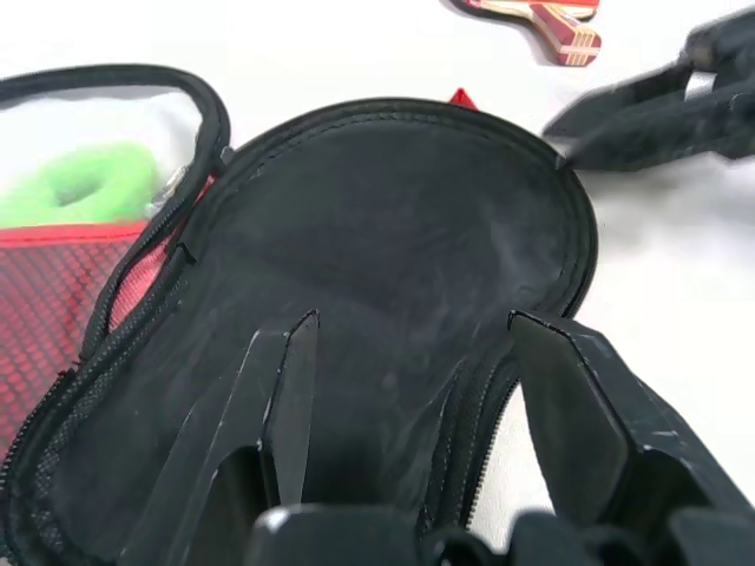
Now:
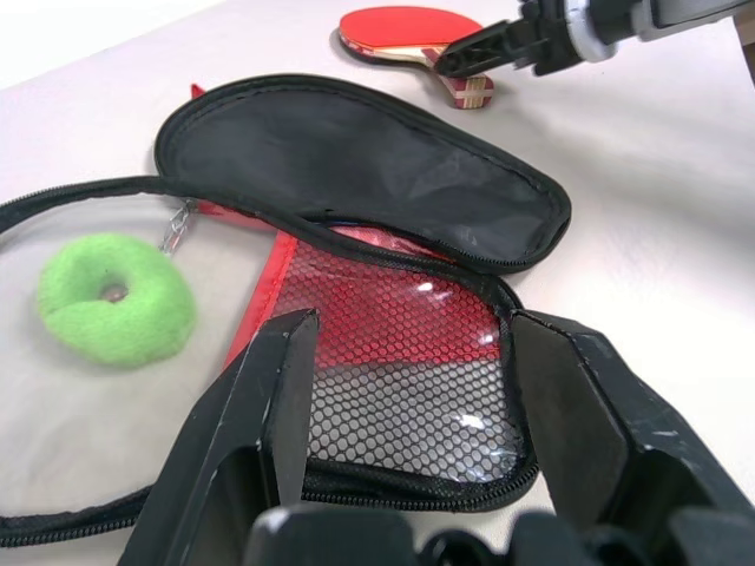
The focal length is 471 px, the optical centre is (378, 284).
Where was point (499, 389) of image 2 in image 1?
hidden
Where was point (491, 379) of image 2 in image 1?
hidden
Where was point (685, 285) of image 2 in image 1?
out of view
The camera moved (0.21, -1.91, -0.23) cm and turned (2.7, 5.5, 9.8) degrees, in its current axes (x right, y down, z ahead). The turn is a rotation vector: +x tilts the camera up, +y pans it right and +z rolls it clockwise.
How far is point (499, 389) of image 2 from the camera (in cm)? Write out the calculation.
Same point in image 1: hidden, so can't triangulate
Depth: about 17.8 cm
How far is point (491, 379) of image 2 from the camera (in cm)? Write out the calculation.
Same point in image 1: hidden, so can't triangulate
Depth: about 18.2 cm
